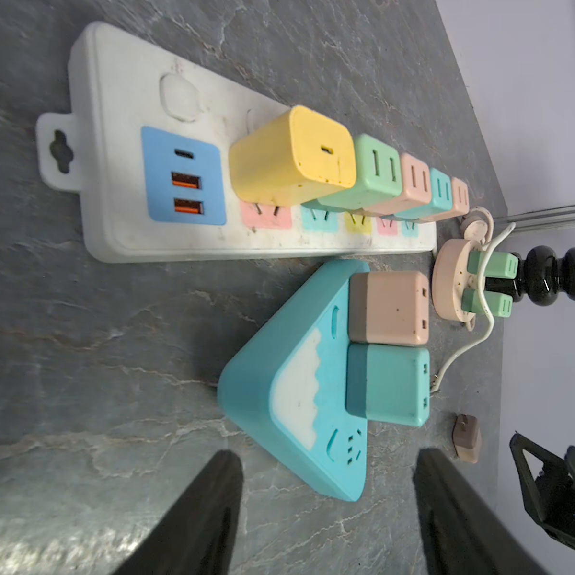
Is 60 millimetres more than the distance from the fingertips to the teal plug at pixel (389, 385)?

no

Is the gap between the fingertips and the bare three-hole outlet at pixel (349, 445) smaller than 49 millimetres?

no

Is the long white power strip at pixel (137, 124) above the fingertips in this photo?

yes

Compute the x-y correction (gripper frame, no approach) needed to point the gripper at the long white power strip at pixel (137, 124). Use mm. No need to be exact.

left: 69 millimetres and up: 83 millimetres

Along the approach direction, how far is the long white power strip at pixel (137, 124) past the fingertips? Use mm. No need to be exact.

69 millimetres

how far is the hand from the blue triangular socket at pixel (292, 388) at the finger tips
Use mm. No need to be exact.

51 millimetres

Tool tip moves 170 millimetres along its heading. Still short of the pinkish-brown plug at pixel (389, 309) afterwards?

no

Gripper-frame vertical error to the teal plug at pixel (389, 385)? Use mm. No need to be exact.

down: 43 millimetres

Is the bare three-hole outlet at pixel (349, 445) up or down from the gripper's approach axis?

down

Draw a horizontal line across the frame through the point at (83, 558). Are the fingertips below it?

no

